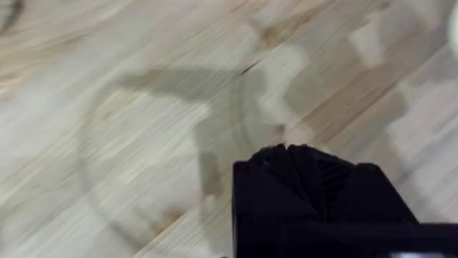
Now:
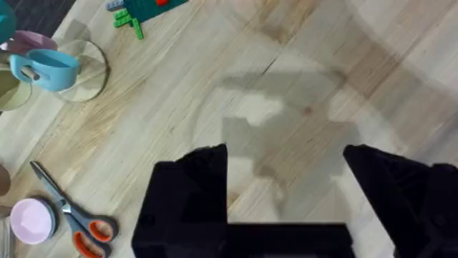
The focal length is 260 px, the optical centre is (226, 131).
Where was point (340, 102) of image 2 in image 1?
[315, 127]
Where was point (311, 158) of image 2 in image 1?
hidden
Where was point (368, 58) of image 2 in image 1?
[350, 87]
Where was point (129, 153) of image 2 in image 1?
[29, 135]
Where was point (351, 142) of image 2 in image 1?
hidden
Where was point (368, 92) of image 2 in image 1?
[343, 122]
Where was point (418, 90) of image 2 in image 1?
[384, 131]
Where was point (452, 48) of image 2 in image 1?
[418, 98]
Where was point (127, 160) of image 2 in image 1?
[23, 144]
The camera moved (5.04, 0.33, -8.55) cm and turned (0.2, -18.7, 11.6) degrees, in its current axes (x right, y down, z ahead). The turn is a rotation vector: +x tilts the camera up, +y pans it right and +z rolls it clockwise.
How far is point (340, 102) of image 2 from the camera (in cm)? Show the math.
Same point in image 1: (315, 127)
Lens distortion: small
With the camera's turn undone = (315, 127) rotated by (-0.2, 18.7, -11.6) degrees = (422, 96)
Shift in x = 422 - 340 = 82 px
Pixels from centre = 422 - 226 = 196 px
Depth = (focal length * move right - pixels from centre * move ahead) / shift = (260 * 5.04 - 196 * (-8.55)) / 82 = (1310.4 - (-1675.8)) / 82 = 2986.2 / 82 = 36.4 cm
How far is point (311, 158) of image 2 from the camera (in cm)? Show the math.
Same point in image 1: hidden, so can't triangulate
Depth by eye ~ 37.6 cm
